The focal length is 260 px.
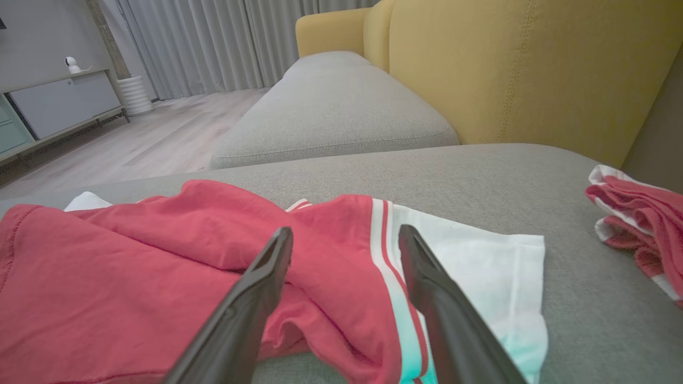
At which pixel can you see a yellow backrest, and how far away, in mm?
(507, 69), 433 mm

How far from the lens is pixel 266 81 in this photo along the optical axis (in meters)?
3.34

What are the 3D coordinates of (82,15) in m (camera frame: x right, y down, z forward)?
(-2.426, -1.856, 2.276)

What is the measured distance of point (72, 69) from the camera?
6.801ft

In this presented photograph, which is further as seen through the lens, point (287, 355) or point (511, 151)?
point (511, 151)

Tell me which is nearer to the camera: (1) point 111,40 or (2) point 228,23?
(1) point 111,40

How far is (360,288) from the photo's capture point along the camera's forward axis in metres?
0.14

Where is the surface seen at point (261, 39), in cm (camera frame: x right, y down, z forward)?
(-96.3, -207.7, 308.1)

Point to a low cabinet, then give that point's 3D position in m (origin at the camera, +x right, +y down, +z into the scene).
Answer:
(58, 106), at (-2.073, -0.783, 1.810)

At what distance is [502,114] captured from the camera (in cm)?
47.1

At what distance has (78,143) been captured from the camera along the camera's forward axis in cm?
207.4

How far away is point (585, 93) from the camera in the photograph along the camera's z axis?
41.8 centimetres

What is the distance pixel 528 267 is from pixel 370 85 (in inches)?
31.75

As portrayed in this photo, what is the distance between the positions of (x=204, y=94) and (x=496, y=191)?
3924mm

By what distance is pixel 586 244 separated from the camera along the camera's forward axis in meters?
0.19

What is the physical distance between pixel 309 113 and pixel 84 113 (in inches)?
98.84

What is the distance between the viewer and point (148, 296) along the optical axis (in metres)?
0.15

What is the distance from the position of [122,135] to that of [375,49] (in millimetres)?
2129

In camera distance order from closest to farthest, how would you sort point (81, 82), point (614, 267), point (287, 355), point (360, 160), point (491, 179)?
point (287, 355), point (614, 267), point (491, 179), point (360, 160), point (81, 82)
